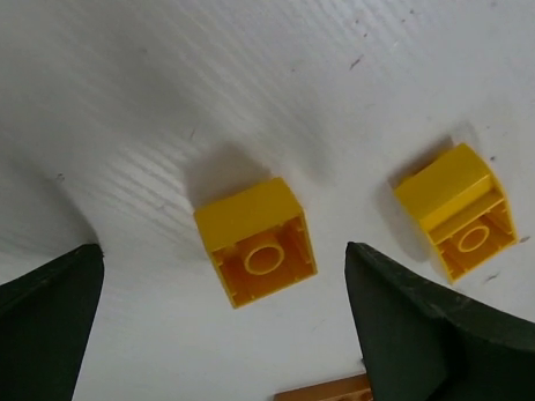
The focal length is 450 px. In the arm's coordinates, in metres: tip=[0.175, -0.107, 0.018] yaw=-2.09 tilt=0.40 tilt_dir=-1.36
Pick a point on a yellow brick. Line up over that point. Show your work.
Yellow brick: at (254, 240)
Where the gripper would land: (220, 252)
Offset right in the image ≈ 0.009 m
Offset up in the image ≈ 0.008 m
Image right, in the arm's axes = (cos(yaw), sin(yaw)) = (cos(-2.09), sin(-2.09)) = (-0.496, -0.868)
Image up, in the arm's axes = (-sin(yaw), cos(yaw)) = (0.868, -0.496)
Move = offset right × image right + offset up × image up = 0.009 × (-0.496, -0.868) + 0.008 × (0.868, -0.496) = (0.002, -0.012) m
Target = tip + move = (0.175, -0.107) + (0.002, -0.012) = (0.177, -0.119) m
Length of the move = √(0.002² + (-0.012)²) = 0.012 m
Lined up already (within 0.02 m)? 0.012 < 0.02, so yes
